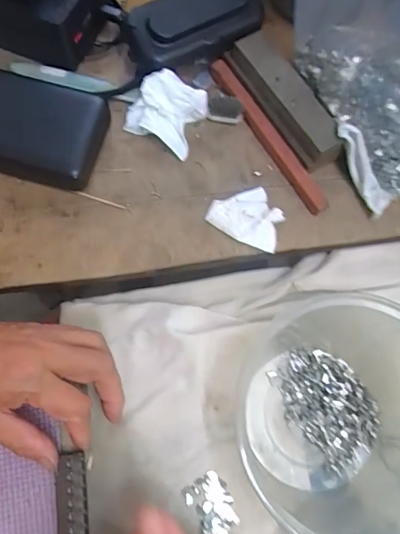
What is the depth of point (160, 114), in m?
0.294
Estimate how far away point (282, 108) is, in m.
0.299
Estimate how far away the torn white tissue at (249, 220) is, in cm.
30.5
